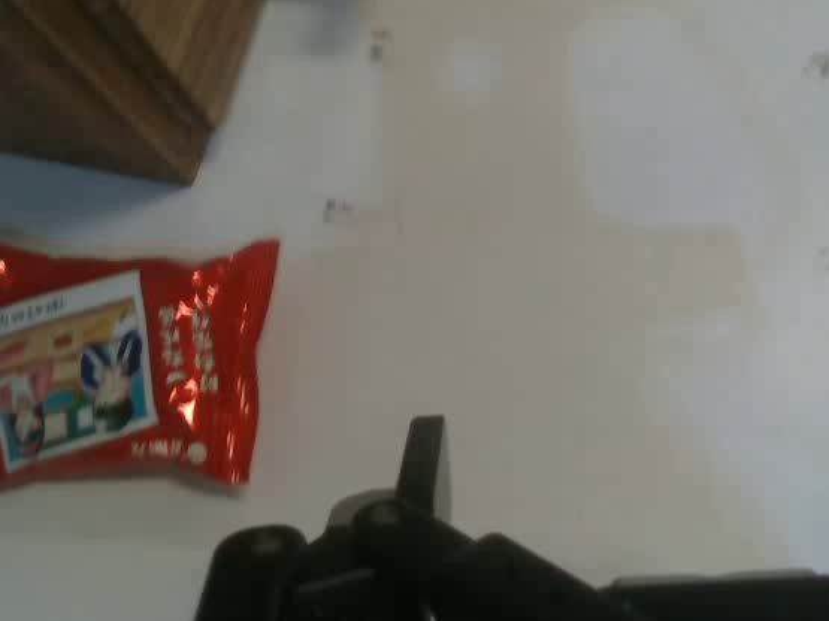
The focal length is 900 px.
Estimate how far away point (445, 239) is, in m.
0.344
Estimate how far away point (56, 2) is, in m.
0.258
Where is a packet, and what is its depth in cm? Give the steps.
Position in the image: (127, 357)
Endpoints: (138, 259), (140, 465)
Span in pixels = sqrt((140 - 138)^2 + (465 - 259)^2) = 206 px
Physical span ≈ 7.4 cm
Distance = focal length * physical span / span in pixels = 900 * 7.4 / 206 = 32.3 cm
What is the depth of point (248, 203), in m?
0.352
